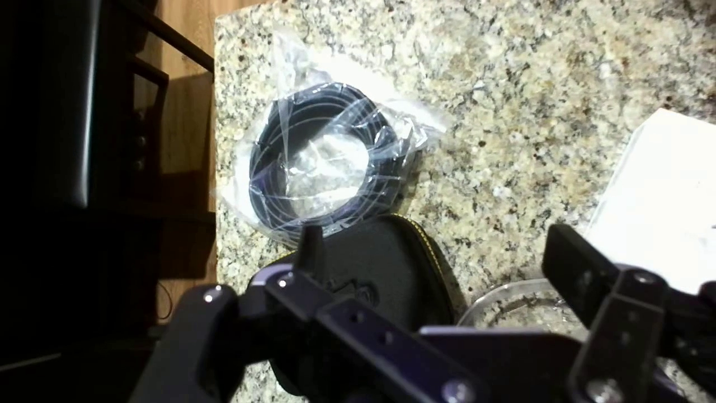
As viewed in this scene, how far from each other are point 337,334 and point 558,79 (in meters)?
0.292

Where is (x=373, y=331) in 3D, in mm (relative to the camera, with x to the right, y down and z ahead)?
(3, 28, 87)

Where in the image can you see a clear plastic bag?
[414, 121]

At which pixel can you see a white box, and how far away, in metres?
[659,207], 0.243 metres

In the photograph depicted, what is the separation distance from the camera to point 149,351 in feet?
4.710

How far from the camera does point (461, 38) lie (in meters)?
0.332

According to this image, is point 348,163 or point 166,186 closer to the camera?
point 348,163

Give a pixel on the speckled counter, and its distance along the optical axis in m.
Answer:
[503, 84], 0.318 m

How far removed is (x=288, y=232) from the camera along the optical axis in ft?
1.017

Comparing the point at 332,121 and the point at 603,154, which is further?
the point at 332,121

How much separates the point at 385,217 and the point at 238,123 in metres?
0.189

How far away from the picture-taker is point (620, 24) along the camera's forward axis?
11.67 inches

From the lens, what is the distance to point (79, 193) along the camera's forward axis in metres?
0.936

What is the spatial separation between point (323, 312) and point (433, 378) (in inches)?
1.22

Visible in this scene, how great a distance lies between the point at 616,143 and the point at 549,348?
252 mm

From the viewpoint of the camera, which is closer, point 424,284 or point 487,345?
point 487,345

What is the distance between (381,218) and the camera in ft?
0.937

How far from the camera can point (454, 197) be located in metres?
0.320

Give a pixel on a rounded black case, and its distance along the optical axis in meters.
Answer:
(386,257), 0.274 meters

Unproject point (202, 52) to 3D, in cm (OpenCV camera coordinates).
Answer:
(-52.7, -50.2, 137.1)

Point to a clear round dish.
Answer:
(503, 291)

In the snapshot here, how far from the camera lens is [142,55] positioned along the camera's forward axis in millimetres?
1617
